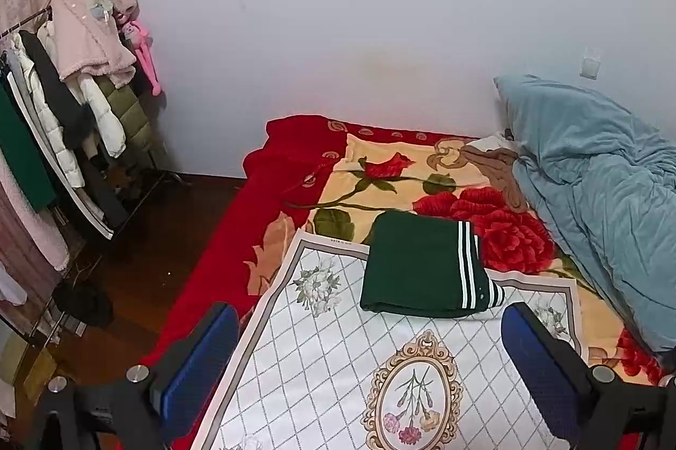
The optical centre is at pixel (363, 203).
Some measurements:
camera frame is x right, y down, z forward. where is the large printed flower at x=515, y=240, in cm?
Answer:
(41.7, 8.9, 86.2)
